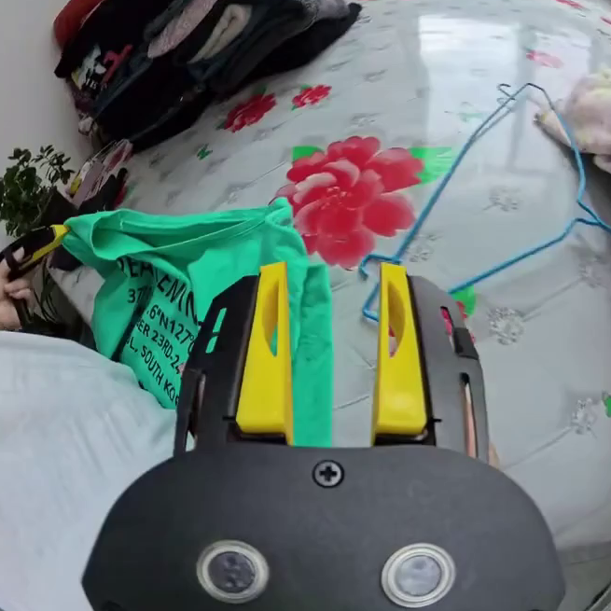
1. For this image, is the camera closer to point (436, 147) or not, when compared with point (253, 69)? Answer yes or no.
Yes.
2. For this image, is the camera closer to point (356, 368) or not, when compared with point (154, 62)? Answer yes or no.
Yes.
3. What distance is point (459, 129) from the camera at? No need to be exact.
Estimated at 26 cm.
